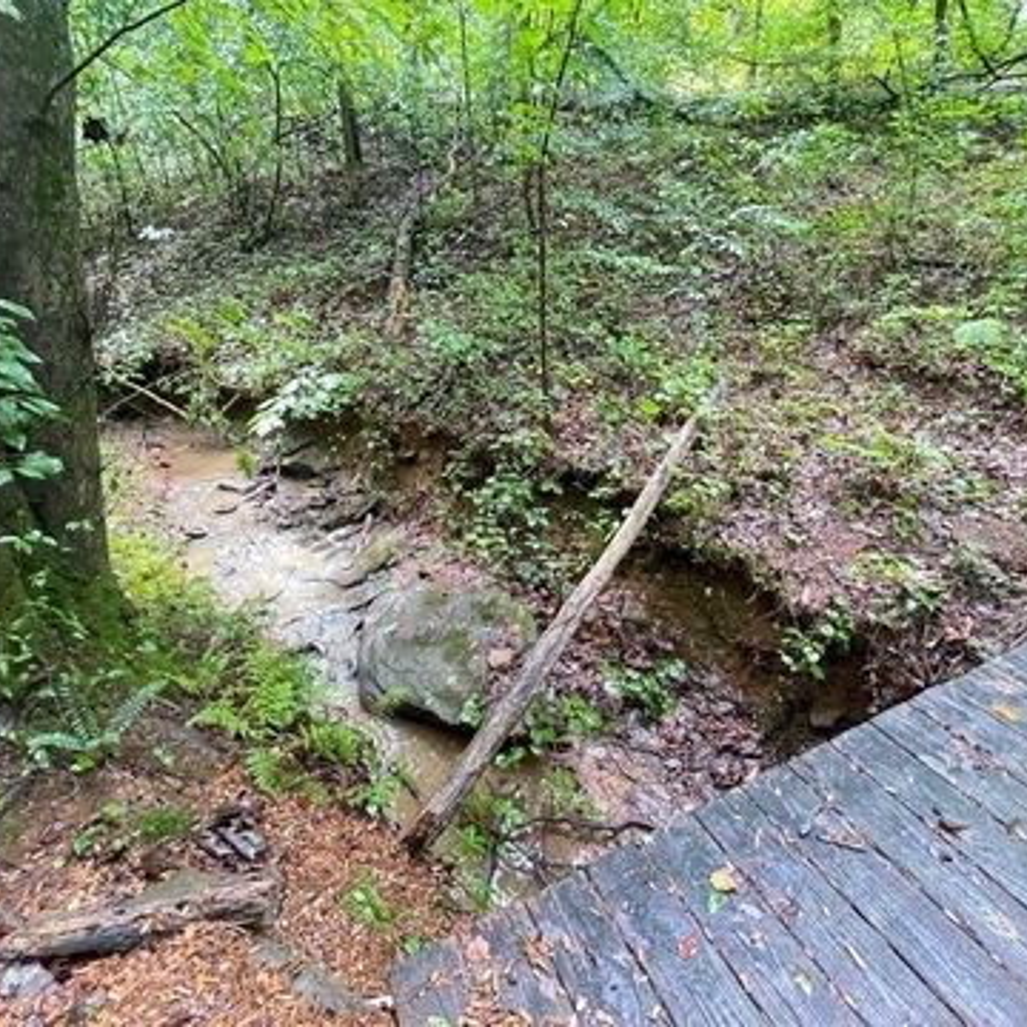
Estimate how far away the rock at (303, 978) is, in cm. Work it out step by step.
Edge pixels: (256, 939), (363, 1011)
Real size ≈ 37.7 cm
Apparent size = √((363 - 256)² + (1011 - 939)²) = 129 px
Focal length ≈ 740 px
Depth = focal length × real size / apparent size = 740 × 37.7 / 129 = 216.3 cm
